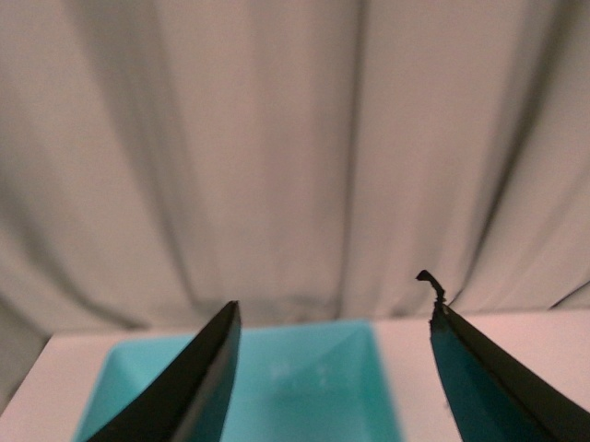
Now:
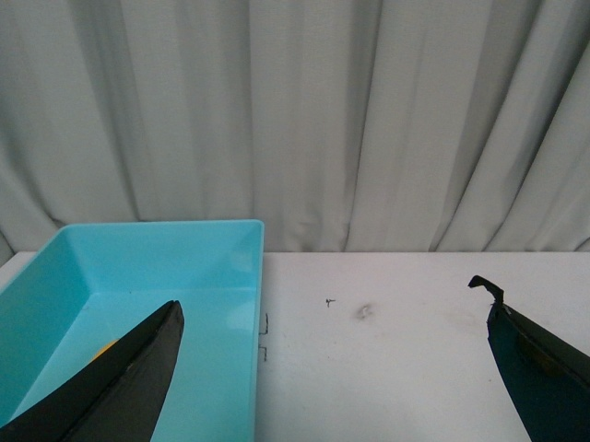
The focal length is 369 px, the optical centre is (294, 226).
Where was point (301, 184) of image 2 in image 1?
[409, 257]
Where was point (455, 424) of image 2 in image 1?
out of view
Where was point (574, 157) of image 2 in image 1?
out of view
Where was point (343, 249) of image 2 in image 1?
hidden
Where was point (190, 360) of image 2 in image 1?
out of view
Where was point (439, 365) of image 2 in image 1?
out of view
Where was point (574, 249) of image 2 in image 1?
out of view
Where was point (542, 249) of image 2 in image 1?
out of view
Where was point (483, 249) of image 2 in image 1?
out of view
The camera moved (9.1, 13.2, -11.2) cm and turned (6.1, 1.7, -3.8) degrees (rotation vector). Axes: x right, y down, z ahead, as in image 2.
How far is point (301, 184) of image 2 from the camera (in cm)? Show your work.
In image 1: (409, 257)
Lens distortion: small
With the camera's turn undone = (409, 257) rotated by (-6.1, -1.7, 3.8) degrees = (395, 304)
Parallax in y = 304 − 184 = 120 px
Pixels from centre = 304 − 226 = 78 px
Depth = (focal length × move down − pixels from centre × move ahead) ÷ parallax = (369 × 13.2 − 78 × (-11.2)) ÷ 120 = (4870.8 − (-873.6)) ÷ 120 = 5744.4 ÷ 120 = 47.9 cm
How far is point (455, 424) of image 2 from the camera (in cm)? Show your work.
In image 1: out of view, so can't triangulate
Estimated depth ≈ 34.1 cm
